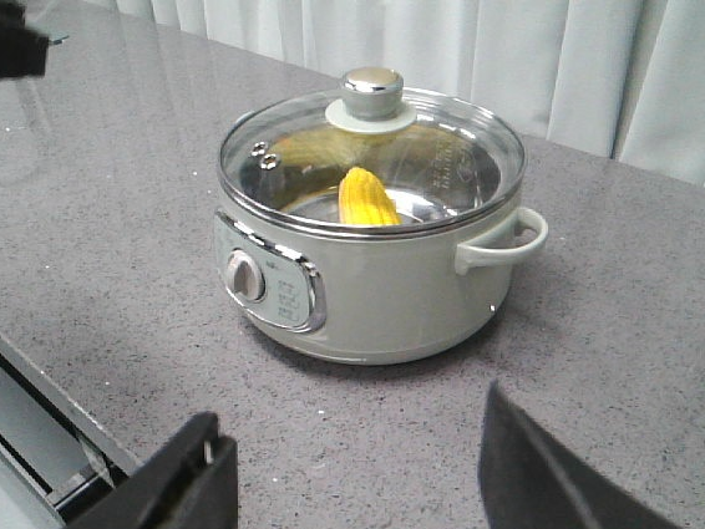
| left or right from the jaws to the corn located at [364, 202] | right |
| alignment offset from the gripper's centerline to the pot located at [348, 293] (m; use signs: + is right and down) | (-0.001, 0.080) |
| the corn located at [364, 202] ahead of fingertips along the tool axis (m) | 0.401 |
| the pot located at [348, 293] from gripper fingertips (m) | 0.299 |
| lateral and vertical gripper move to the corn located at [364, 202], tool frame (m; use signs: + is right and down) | (0.012, 0.043) |
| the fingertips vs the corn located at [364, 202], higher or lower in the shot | lower |
